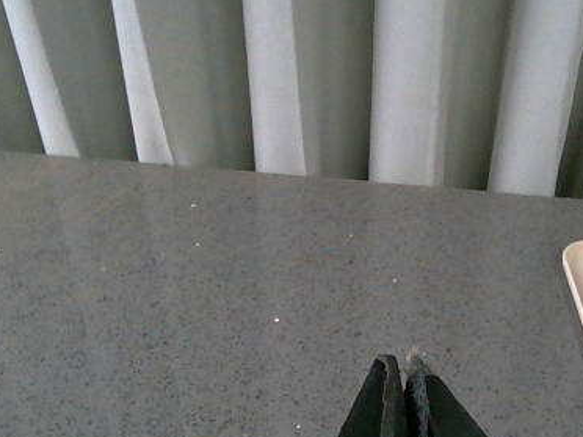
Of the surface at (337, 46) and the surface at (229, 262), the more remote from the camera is the surface at (337, 46).
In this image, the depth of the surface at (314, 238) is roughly 579 mm.
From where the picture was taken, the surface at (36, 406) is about 409 mm away.
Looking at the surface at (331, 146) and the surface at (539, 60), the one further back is the surface at (331, 146).
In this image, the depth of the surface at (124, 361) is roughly 444 mm.
